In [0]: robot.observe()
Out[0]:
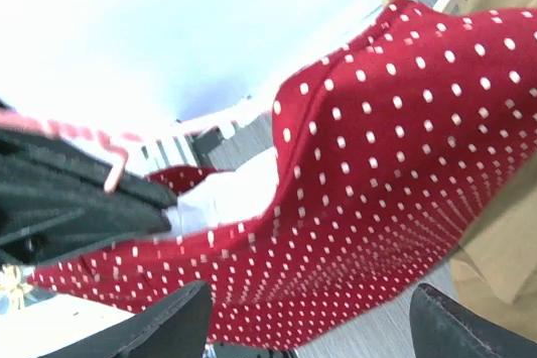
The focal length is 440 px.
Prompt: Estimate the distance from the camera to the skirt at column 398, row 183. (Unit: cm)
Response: 20.9 cm

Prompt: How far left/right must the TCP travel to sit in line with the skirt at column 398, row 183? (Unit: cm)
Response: Right: 4.3 cm

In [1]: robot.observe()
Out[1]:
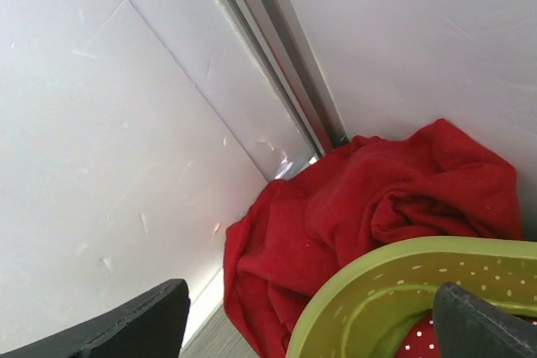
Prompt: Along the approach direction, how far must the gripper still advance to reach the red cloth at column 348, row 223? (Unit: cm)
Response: 11.2 cm

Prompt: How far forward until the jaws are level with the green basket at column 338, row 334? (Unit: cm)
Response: 3.6 cm

